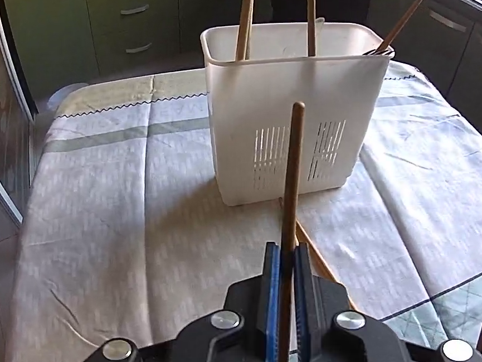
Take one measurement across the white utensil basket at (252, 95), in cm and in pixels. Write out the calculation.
Physical span ~ 13.5 cm
Edge pixels: (209, 117), (376, 101)
Span in pixels = sqrt((376 - 209)**2 + (117 - 101)**2) = 168 px
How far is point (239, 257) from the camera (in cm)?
29.1
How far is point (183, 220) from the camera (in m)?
0.312
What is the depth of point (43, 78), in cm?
137.6
